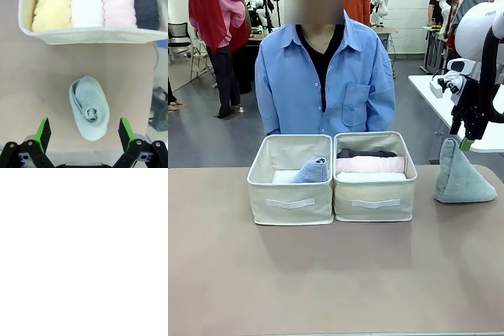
Which one's further back, the spot at pixel <21, 26> or the spot at pixel <8, 154>? Format: JSON -> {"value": "spot at pixel <21, 26>"}
Report the depth value at the spot at pixel <134, 122>. Give it in centimeters. Format: JSON -> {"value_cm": 36.7}
What's the distance to the spot at pixel <98, 154> from the camera position, in centimeters? Format: JSON -> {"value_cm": 149.2}
Which is the more faraway one, the spot at pixel <141, 76> or the spot at pixel <161, 59>? Format: JSON -> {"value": "spot at pixel <161, 59>"}
I want to know how far the spot at pixel <152, 84> is from the camera. Give it in centimeters. Format: JSON -> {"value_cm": 33.7}
How far off is the spot at pixel <141, 76> from the spot at pixel <98, 154>, in centimeters? Format: JSON -> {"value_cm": 149.7}
